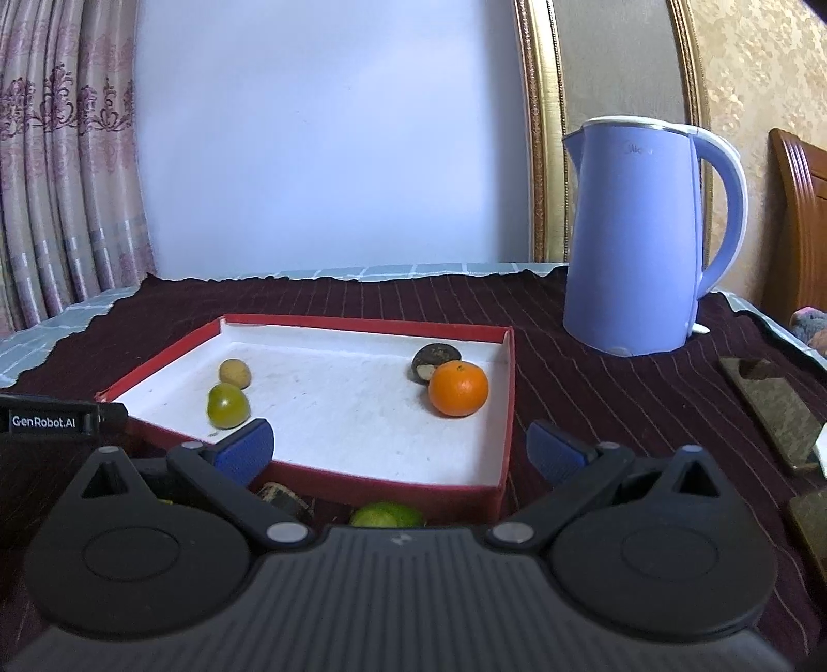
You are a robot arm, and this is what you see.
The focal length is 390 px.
The red-rimmed white tray near (360, 434) is offset from the blue kettle near (639, 278), in the camera's directions, by 249 mm to the left, 120 mm down and 47 mm back.
To place the red-rimmed white tray near (360, 434) at the dark striped cloth near (656, 405), the robot would have to move it horizontally to the right in the image.
Since the dark striped cloth near (656, 405) won't move, the orange near (458, 388) must go to the right in the image to meet it.
In image terms, the vertical direction the dark striped cloth near (656, 405) must move to reach the blue kettle is up.
Sliding the orange near (458, 388) over to the blue kettle would move it in the image in this vertical direction: up.
